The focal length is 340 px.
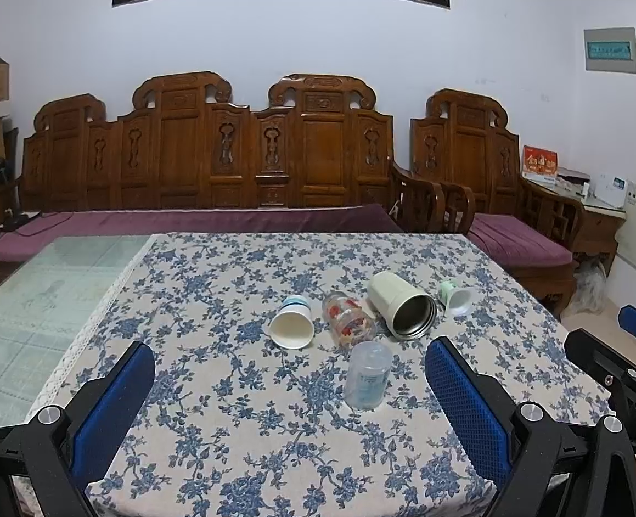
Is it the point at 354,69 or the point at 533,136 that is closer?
the point at 354,69

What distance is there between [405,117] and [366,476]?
166.2 centimetres

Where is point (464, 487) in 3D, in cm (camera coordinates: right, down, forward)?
(18.2, 27.4, 30.9)

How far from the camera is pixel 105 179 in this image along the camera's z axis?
147.8 centimetres

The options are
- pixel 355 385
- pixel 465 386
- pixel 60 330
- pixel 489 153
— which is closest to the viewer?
pixel 465 386

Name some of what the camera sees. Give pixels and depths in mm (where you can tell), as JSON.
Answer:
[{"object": "tablecloth", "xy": [270, 451], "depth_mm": 361}, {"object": "small green-and-white cup", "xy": [455, 297], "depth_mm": 632}, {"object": "white paper cup", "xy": [292, 323], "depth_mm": 530}, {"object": "carved wooden sofa", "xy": [209, 171], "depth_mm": 1536}, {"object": "cream steel-lined tumbler", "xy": [401, 304]}, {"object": "glass-topped table", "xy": [67, 292]}]

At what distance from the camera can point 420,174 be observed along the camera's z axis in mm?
1658

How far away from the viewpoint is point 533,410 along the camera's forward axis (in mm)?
70

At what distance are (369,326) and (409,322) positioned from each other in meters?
0.08

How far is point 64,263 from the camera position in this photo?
739 millimetres

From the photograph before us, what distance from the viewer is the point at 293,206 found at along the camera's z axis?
1.62 meters

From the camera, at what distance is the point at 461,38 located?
1445 millimetres

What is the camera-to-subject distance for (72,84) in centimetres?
132.4

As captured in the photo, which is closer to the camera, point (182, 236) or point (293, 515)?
point (293, 515)

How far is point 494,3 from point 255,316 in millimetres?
2110

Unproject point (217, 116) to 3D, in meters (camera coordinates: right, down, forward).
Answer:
(-0.484, -0.691, 1.486)

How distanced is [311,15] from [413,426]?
1.73m

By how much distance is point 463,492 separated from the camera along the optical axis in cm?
30.3
